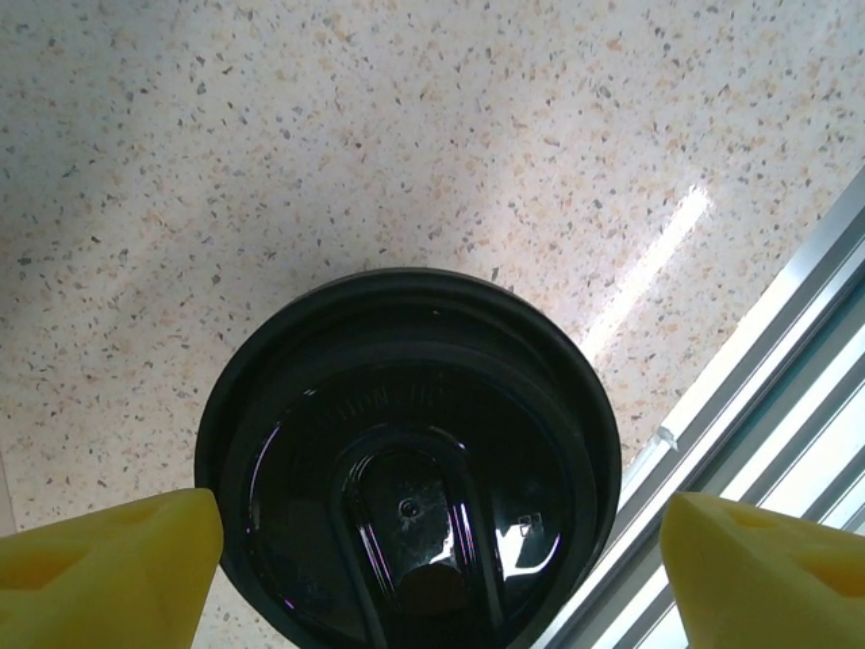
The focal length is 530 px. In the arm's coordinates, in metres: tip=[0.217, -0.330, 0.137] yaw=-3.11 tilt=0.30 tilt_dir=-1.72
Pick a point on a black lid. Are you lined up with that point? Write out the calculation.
Black lid: at (410, 463)
Going straight down, the gripper lands at: (437, 492)
Error right in the image ≈ -0.005 m
Error up in the image ≈ 0.006 m
Image right, in the arm's axes = (cos(yaw), sin(yaw)) = (cos(-3.11), sin(-3.11)) = (-1.000, -0.032)
Image up, in the arm's axes = (-sin(yaw), cos(yaw)) = (0.032, -1.000)
Move = error right * image right + error up * image up = -0.005 * (-1.000, -0.032) + 0.006 * (0.032, -1.000) = (0.005, -0.006) m
New position = tip + move = (0.217, -0.330) + (0.005, -0.006) = (0.222, -0.336) m
Length of the move = sqrt(0.005^2 + (-0.006)^2) = 0.008 m
Lined up (within 0.02 m)? 0.008 < 0.02, so yes
